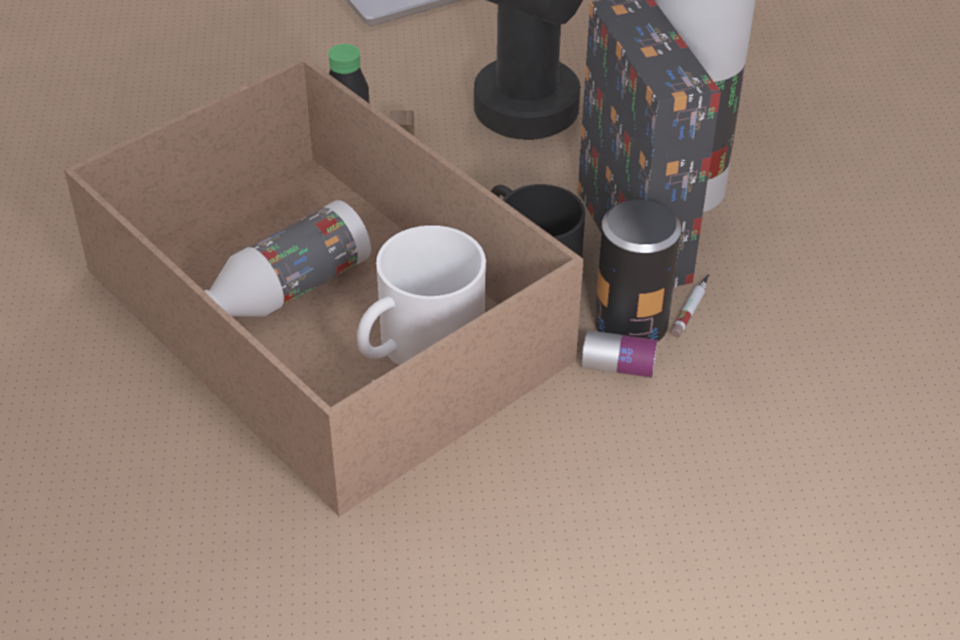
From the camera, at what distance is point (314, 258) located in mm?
1319

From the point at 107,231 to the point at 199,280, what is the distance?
11.2cm

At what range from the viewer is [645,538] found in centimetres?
116.5

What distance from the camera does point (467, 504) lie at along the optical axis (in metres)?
1.188

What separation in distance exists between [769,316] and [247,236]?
1.614 ft

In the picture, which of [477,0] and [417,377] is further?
[477,0]

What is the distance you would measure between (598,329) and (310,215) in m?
0.279

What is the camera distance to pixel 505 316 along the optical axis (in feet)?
3.885

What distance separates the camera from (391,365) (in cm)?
129.2

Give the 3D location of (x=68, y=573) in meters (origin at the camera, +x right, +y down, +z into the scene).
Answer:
(-0.314, 0.194, 1.138)

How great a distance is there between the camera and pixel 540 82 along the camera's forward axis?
1501 mm

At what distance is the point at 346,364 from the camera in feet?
4.242

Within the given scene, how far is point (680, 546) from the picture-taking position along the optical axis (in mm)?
1159

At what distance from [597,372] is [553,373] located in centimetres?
3.9

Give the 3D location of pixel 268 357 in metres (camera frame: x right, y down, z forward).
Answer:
(-0.161, 0.029, 1.136)

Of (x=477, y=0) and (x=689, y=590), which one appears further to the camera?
(x=477, y=0)

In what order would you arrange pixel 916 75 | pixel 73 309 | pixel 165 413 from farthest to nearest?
pixel 916 75
pixel 73 309
pixel 165 413

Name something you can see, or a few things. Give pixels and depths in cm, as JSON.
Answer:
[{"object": "mug", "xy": [424, 274], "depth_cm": 132.3}, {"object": "box", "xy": [646, 120], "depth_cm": 124.2}]
